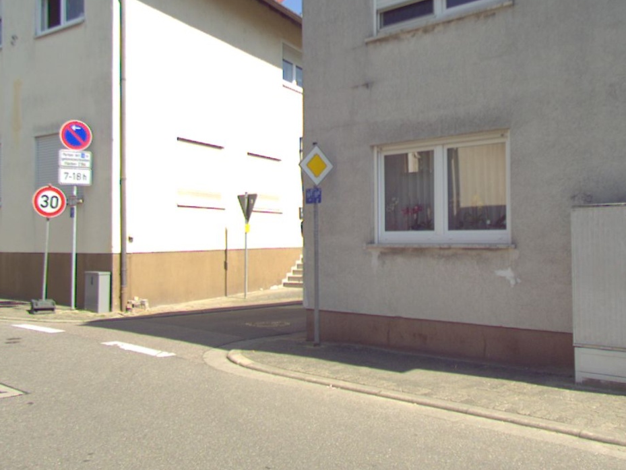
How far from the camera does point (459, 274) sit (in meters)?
7.83

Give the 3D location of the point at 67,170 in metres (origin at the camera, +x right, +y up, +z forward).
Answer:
(-4.89, 1.27, 13.84)

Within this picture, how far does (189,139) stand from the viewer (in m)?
16.0

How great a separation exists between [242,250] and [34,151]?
5.51 m

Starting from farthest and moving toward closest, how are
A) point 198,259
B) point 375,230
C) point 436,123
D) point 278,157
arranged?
1. point 278,157
2. point 198,259
3. point 375,230
4. point 436,123

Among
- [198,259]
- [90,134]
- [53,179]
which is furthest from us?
[198,259]

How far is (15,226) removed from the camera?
635 inches

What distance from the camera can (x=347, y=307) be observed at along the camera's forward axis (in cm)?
913

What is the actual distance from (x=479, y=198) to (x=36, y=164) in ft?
37.0

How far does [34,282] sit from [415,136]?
1065 cm

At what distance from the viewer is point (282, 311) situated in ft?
47.4

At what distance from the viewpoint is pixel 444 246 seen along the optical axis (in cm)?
798

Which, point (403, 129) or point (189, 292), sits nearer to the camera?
point (403, 129)

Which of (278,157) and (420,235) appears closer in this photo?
(420,235)

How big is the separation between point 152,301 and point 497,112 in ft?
31.3

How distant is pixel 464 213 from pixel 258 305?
8.32 meters

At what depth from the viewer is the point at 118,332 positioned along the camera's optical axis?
10932mm

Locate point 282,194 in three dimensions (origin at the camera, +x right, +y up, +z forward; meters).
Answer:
(-0.87, 1.17, 20.09)

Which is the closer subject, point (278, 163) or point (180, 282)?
point (180, 282)

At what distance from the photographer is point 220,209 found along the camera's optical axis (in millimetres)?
17105

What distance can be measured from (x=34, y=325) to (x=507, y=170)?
8584 mm

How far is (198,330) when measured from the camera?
37.0 feet

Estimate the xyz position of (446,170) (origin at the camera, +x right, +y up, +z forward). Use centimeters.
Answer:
(164, 77, 811)
